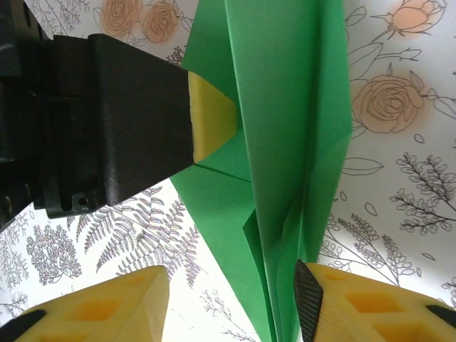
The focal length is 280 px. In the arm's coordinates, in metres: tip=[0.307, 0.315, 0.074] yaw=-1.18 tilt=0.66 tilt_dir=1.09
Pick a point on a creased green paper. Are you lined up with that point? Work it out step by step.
Creased green paper: at (268, 208)
Going straight down, the gripper lands at: (261, 257)
Gap right in the picture ≈ 0.005 m
Gap up in the picture ≈ 0.021 m
Picture right, in the arm's axes = (cos(yaw), sin(yaw)) = (cos(-1.18), sin(-1.18)) = (0.381, -0.925)
Picture up, in the arm's axes = (-sin(yaw), cos(yaw)) = (0.925, 0.381)
Move = gap right × picture right + gap up × picture up = 0.005 × (0.381, -0.925) + 0.021 × (0.925, 0.381) = (0.021, 0.003) m
Goal = tip + move = (0.307, 0.315) + (0.021, 0.003) = (0.328, 0.318) m
Length of the move = √(0.021² + 0.003²) = 0.021 m
Lined up (within 0.02 m)? 0.021 ≥ 0.02, so no
